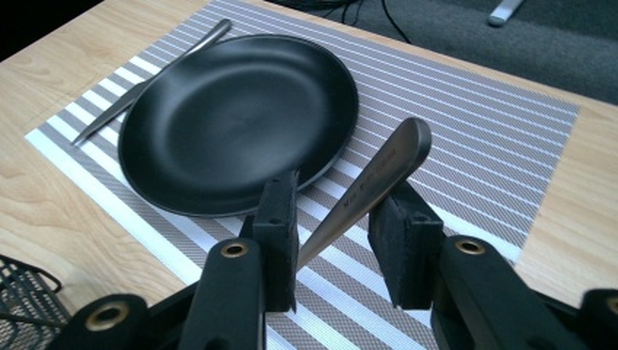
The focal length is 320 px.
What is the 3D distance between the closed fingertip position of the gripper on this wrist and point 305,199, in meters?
0.140

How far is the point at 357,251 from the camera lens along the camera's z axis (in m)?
0.223

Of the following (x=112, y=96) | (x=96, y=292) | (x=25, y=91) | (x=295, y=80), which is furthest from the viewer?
(x=25, y=91)

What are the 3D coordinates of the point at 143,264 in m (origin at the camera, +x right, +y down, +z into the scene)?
(-0.125, 0.068, 0.238)

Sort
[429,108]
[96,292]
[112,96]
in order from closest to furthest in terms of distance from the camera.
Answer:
[96,292]
[429,108]
[112,96]

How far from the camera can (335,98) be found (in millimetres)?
282

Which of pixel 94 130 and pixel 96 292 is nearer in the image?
pixel 96 292

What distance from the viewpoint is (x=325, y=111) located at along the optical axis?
28.1 centimetres

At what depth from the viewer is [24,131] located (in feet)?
1.109

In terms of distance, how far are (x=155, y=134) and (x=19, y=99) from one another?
22.0 centimetres

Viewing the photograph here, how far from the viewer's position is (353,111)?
25.9 centimetres

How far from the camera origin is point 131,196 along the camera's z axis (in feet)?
0.898

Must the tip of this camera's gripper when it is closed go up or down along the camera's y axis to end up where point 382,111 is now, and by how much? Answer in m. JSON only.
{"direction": "up", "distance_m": 0.064}

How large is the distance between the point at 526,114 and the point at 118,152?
0.347 meters

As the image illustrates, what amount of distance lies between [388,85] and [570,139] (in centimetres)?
15.5

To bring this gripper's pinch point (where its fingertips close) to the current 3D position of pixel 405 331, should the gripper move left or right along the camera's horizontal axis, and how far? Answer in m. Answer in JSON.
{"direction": "right", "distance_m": 0.051}

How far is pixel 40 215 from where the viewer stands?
0.276 meters

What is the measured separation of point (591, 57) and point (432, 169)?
55.26 inches

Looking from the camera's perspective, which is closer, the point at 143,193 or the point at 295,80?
the point at 143,193

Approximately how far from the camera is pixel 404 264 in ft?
0.245

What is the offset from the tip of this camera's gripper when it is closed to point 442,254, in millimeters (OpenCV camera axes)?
(20, 11, -43)

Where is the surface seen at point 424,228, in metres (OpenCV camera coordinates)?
(0.026, 0.012, 0.071)

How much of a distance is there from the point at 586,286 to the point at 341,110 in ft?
0.673

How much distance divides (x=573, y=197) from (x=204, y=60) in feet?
1.121

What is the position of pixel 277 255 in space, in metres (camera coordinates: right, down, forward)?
(-0.007, 0.019, 0.074)

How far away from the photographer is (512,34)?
130.3cm

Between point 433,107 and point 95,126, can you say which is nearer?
point 433,107
